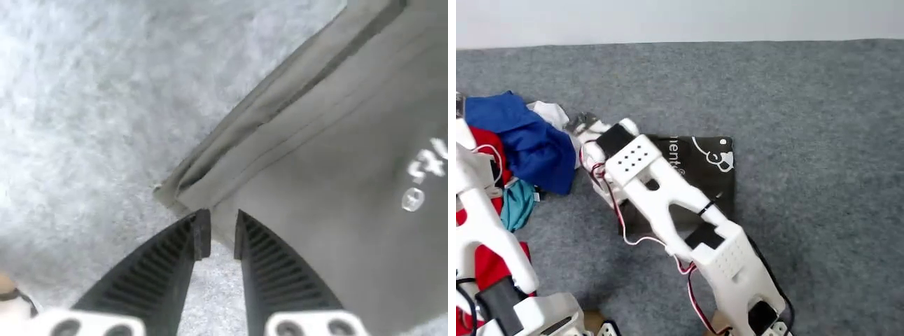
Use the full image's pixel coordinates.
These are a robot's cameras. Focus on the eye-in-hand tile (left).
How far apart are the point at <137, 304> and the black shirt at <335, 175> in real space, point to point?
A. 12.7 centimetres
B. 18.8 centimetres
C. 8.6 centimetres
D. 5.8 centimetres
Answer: A. 12.7 centimetres
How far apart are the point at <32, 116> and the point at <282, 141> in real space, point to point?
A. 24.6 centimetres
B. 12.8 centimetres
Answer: B. 12.8 centimetres
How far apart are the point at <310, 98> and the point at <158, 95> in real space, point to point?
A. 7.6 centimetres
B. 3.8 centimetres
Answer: A. 7.6 centimetres
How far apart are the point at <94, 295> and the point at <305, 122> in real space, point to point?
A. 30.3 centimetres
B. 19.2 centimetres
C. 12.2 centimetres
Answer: C. 12.2 centimetres
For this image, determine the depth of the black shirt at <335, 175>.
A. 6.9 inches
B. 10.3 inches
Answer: A. 6.9 inches
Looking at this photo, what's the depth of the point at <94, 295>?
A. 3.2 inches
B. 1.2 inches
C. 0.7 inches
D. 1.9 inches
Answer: A. 3.2 inches
